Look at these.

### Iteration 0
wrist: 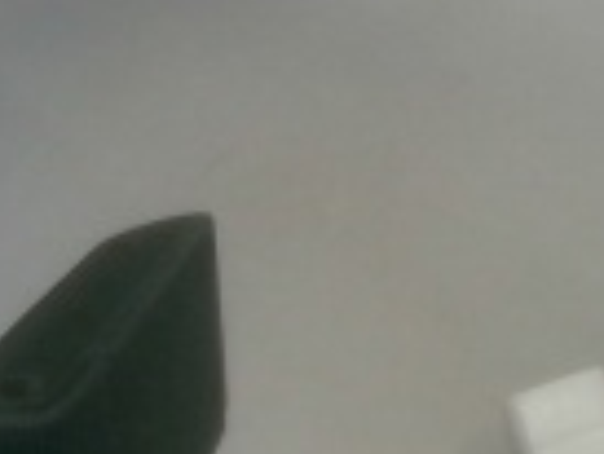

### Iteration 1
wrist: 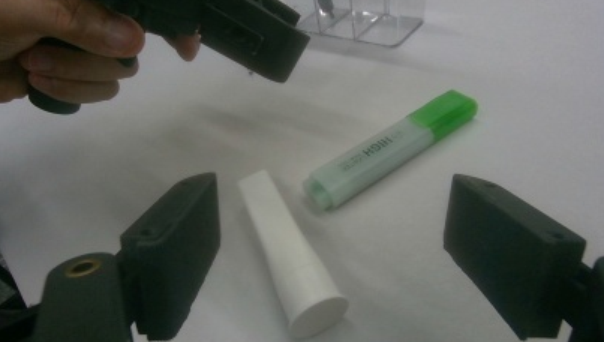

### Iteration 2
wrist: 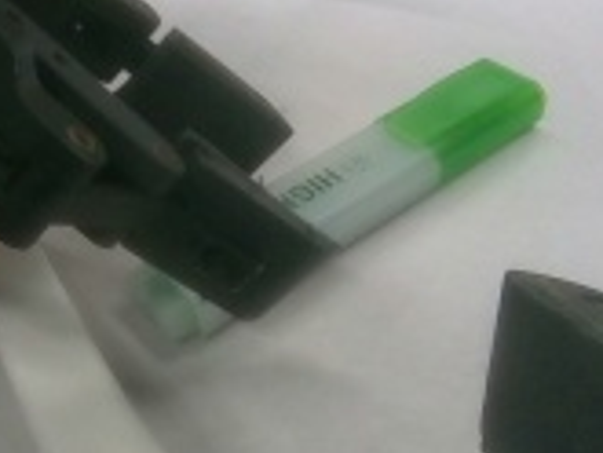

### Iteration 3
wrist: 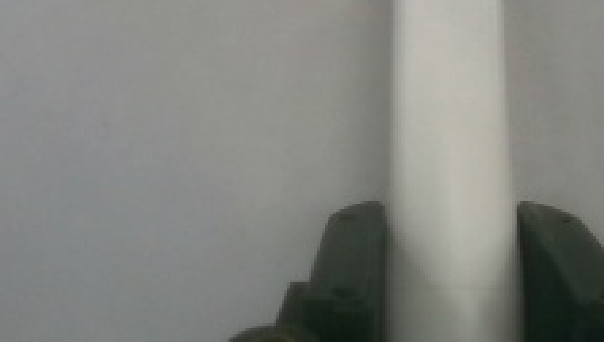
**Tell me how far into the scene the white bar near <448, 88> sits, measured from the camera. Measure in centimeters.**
8 cm.

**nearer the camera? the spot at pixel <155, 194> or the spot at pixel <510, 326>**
The spot at pixel <510, 326>.

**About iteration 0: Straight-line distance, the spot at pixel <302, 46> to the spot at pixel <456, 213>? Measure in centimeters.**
9 cm.

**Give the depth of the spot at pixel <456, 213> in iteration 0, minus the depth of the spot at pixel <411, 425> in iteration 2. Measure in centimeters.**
5 cm.

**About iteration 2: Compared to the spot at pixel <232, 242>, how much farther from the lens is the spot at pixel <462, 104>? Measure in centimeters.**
7 cm.

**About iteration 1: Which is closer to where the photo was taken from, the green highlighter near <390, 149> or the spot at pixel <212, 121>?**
The green highlighter near <390, 149>.

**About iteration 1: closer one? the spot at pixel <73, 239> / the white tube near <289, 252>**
The white tube near <289, 252>.

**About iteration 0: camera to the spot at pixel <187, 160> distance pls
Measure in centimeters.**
26 cm.

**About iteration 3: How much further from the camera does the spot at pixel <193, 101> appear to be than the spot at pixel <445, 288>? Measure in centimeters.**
6 cm.

